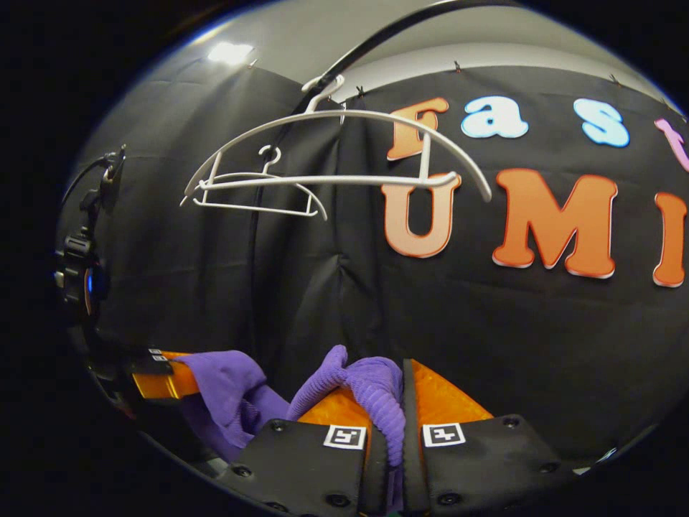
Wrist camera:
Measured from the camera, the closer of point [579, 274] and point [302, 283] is point [579, 274].
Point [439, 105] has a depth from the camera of 71.0 centimeters.
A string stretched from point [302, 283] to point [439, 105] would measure 107.4 centimeters.
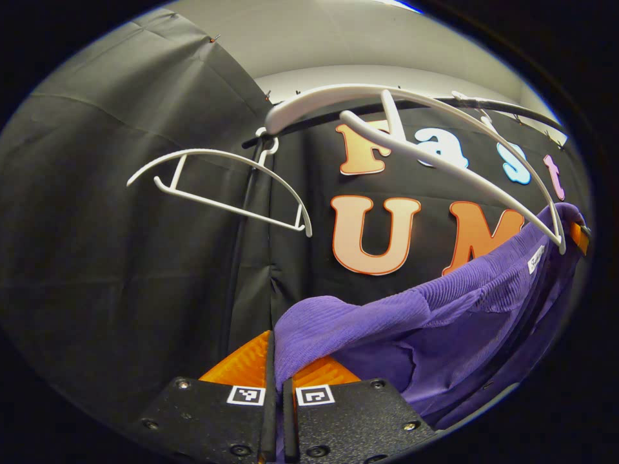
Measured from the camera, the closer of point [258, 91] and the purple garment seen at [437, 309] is the purple garment seen at [437, 309].
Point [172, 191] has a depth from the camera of 20.5 centimeters.
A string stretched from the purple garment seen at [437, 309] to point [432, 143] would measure 82.2 centimeters.
